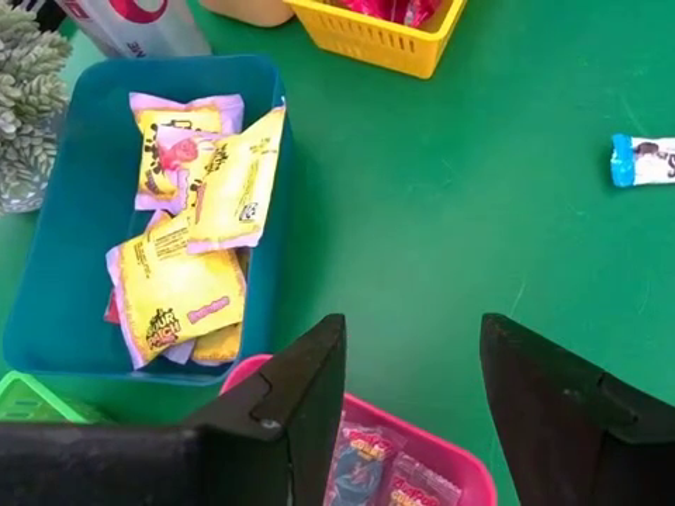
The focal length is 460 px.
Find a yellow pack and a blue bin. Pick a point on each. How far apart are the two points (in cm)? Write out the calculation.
Yellow pack: pixel (177, 288), depth ≈ 26.3 cm
Blue bin: pixel (62, 342), depth ≈ 25.5 cm
Gap across the image ≈ 6.9 cm
Depth gap = 26.3 − 25.5 = 0.8 cm
Straight-line distance = √(gap across the image² + depth gap²) = √(6.9² + 0.8²) = 6.9 cm
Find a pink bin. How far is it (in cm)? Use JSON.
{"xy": [443, 457], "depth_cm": 19.9}
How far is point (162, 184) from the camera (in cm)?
29.8
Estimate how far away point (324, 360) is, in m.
0.08
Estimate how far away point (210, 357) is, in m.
0.27
